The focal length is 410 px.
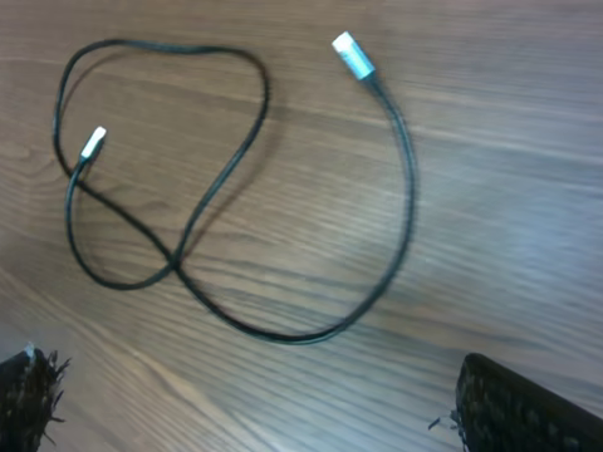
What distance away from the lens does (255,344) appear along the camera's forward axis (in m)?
0.280

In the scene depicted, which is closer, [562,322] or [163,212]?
[562,322]

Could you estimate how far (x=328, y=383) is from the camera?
0.857 ft

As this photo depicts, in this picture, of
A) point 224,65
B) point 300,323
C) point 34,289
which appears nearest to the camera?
point 300,323

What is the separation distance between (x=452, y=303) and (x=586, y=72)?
5.57 inches

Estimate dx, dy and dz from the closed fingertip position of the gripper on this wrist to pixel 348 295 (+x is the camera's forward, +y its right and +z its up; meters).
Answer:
(0.167, 0.039, -0.010)

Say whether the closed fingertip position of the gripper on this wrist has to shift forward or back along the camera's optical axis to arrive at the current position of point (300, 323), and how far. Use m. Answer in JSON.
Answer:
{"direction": "forward", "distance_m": 0.176}

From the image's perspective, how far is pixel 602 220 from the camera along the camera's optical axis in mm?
221

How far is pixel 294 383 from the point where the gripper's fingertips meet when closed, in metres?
0.188

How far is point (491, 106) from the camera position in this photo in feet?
0.796

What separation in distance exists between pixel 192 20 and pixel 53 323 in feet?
0.960

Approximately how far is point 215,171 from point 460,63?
177 millimetres

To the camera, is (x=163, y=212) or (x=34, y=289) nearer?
(x=163, y=212)

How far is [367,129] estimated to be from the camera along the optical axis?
26.6 cm

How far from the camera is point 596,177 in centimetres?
22.3

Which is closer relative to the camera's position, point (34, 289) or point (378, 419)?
point (378, 419)

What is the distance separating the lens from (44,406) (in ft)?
0.270

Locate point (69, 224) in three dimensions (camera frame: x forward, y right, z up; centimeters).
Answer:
(34.0, -20.4, 0.2)

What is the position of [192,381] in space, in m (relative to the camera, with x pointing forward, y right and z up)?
(0.295, -0.081, -0.115)

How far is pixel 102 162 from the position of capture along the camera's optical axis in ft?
1.132

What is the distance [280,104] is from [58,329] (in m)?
0.279

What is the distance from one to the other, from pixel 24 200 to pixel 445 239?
38.2cm

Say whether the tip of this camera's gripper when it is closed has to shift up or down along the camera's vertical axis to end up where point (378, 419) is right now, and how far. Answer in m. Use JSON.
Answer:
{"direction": "down", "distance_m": 0.082}

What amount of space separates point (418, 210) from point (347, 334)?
8.8 centimetres

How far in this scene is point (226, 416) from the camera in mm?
284

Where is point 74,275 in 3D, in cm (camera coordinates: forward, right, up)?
(34.5, -20.3, -4.4)

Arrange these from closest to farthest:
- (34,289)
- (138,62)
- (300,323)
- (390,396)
(390,396)
(300,323)
(138,62)
(34,289)
